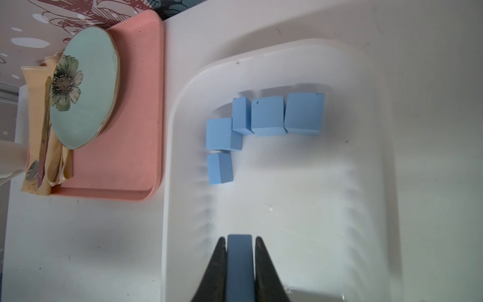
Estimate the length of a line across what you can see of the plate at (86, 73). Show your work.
Physical size ~ 19.6 cm
Edge pixels: (72, 149), (96, 27)
Size in the image = sqrt((96 - 72)**2 + (149 - 27)**2) = 124 px
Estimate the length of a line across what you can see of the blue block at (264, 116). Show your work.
Physical size ~ 2.9 cm
Edge pixels: (251, 117), (283, 115)
Size in the image = sqrt((283 - 251)**2 + (117 - 115)**2) = 32 px
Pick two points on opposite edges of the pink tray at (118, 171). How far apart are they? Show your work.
Physical size ~ 27.2 cm
Edge pixels: (101, 198), (162, 23)
Size in the image = sqrt((162 - 101)**2 + (198 - 23)**2) = 185 px
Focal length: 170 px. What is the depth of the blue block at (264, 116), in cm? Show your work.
Depth = focal length * physical size / size in the image = 170 * 2.9 / 32 = 15.4 cm
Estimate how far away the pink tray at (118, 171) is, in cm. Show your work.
Depth = focal length * physical size / size in the image = 170 * 27.2 / 185 = 25.0 cm
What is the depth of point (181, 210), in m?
0.161
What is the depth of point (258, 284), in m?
0.067
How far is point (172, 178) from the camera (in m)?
0.154
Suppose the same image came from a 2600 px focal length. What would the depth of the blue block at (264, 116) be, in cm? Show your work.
Depth = focal length * physical size / size in the image = 2600 * 2.9 / 32 = 235.6 cm
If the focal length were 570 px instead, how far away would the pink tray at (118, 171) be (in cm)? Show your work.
Depth = focal length * physical size / size in the image = 570 * 27.2 / 185 = 83.8 cm
